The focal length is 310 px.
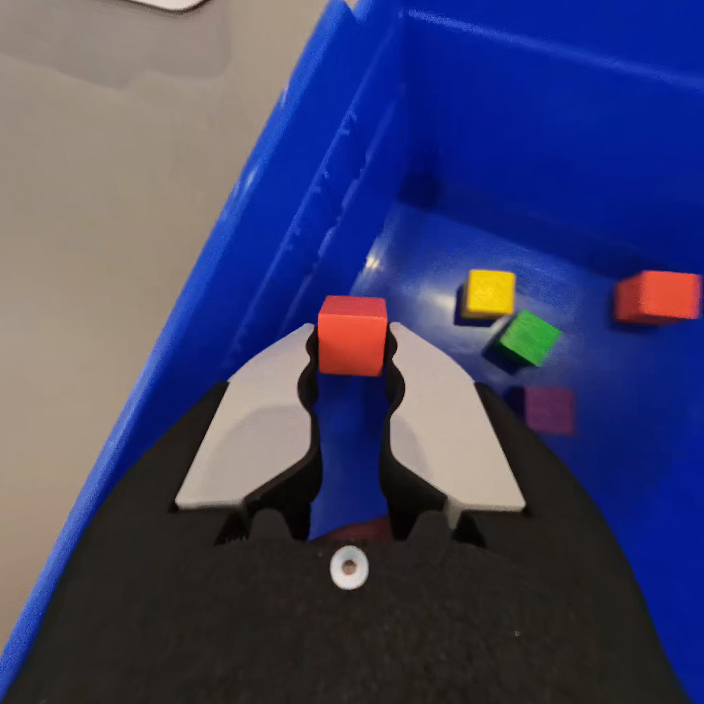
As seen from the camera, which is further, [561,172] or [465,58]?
[561,172]

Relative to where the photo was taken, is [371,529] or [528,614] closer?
[528,614]

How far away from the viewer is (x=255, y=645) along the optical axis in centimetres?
4.2

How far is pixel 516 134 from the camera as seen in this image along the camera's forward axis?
134mm

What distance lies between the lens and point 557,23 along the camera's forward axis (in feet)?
0.312

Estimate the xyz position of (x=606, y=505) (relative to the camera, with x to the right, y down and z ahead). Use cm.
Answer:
(12.5, 7.6, 15.4)

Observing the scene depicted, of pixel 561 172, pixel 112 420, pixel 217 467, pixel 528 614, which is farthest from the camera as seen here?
pixel 112 420

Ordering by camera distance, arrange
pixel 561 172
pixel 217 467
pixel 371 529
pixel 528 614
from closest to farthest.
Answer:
1. pixel 528 614
2. pixel 217 467
3. pixel 561 172
4. pixel 371 529

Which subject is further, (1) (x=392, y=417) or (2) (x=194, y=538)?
(1) (x=392, y=417)

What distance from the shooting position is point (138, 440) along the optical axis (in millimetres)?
92

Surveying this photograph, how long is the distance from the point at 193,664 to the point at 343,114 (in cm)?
14.5

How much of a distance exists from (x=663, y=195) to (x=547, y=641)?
169 millimetres

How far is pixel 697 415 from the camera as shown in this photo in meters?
0.150

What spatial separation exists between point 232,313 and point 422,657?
0.316 ft

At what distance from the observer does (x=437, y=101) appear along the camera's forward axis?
0.136 meters

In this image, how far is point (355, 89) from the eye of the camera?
0.112 m

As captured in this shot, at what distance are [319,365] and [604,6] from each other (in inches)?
5.37

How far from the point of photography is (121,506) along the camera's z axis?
6.1 cm

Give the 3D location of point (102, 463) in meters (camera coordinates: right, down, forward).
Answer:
(-0.069, 0.031, 0.087)

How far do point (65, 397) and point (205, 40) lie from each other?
265 millimetres

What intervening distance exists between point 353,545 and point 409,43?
16.7 centimetres

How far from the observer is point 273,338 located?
0.132 metres

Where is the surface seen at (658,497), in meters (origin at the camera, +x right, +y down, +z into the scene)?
(0.146, 0.070, 0.149)
